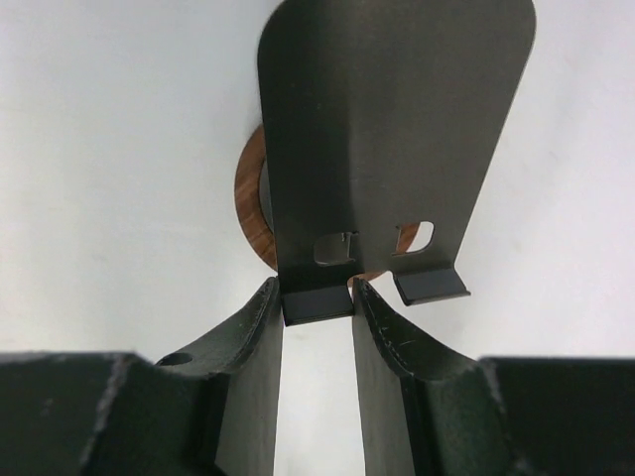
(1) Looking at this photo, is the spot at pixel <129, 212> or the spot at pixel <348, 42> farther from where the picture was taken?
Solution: The spot at pixel <129, 212> lies farther out.
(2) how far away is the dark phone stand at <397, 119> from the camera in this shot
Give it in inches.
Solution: Maybe 4 in.
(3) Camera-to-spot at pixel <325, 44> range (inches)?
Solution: I'd say 3 in.
